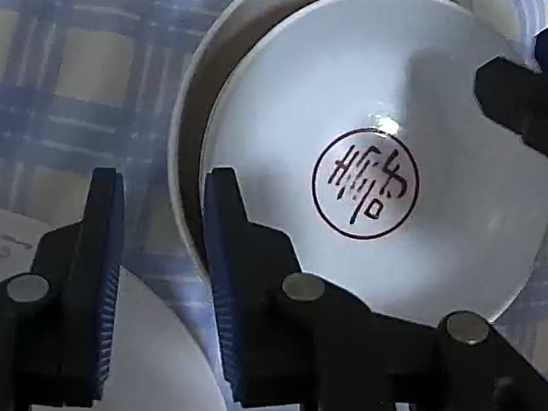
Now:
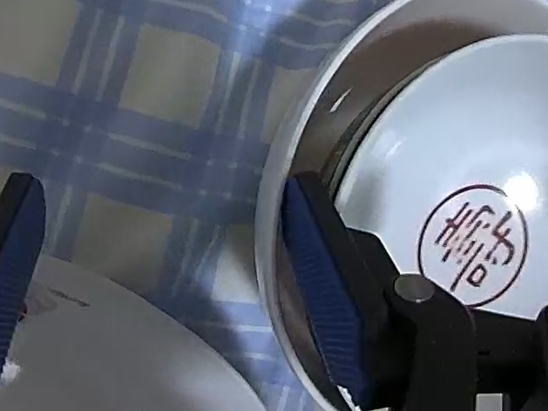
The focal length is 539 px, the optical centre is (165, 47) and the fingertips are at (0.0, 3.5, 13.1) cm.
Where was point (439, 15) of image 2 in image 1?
out of view
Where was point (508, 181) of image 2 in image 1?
[391, 125]
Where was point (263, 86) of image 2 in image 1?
[175, 70]
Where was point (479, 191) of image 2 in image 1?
[364, 134]
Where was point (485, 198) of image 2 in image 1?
[371, 140]
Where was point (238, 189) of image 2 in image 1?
[158, 155]
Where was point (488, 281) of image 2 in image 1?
[385, 213]
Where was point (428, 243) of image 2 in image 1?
[321, 183]
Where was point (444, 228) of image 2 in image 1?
[335, 169]
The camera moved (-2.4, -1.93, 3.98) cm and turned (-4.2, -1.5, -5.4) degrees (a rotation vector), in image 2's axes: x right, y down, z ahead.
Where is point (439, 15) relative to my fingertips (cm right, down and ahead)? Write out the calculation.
In image 1: out of view, so can't triangulate
Depth ≈ 14.1 cm
Right of the camera ≈ 7.9 cm
Down from the camera ≈ -0.9 cm
From the fingertips = (right, down, depth) - fingertips = (7.9, -0.9, 14.1) - (0.0, 3.5, 13.1) = (7.9, -4.4, 1.0) cm
If I closed now, would that point be between the fingertips? no
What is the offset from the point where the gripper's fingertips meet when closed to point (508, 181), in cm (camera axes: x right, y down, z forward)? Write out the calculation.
In image 1: (391, 125)
Lens distortion: too large to triangulate
Depth ≈ 14.7 cm
Right of the camera ≈ 11.3 cm
Down from the camera ≈ 4.4 cm
From the fingertips = (right, down, depth) - fingertips = (11.3, 4.4, 14.7) - (0.0, 3.5, 13.1) = (11.3, 0.9, 1.6) cm
If I closed now, would that point be between the fingertips? no
